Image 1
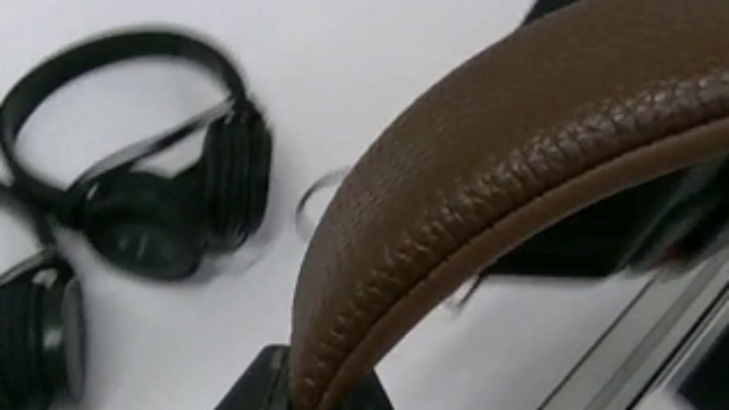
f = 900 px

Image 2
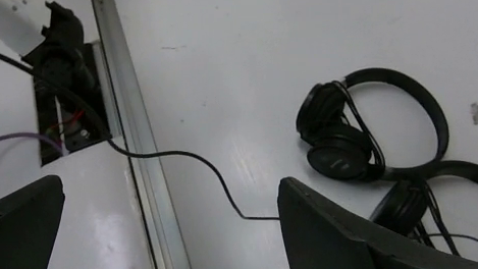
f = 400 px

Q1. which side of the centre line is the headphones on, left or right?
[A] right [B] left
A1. A

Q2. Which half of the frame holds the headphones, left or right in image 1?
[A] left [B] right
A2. A

